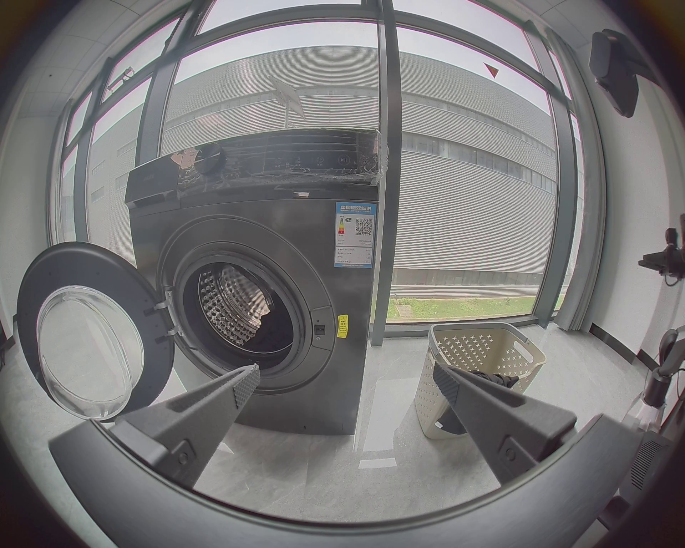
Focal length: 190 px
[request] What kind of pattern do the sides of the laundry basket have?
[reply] The basket's sides are dotted with rows of small holes.
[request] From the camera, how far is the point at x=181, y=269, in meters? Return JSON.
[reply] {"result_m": 0.333}
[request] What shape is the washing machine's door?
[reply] Round
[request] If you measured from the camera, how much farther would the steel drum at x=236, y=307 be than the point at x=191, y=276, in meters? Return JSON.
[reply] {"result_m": 0.255}
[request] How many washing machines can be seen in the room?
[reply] There is one washing machine.
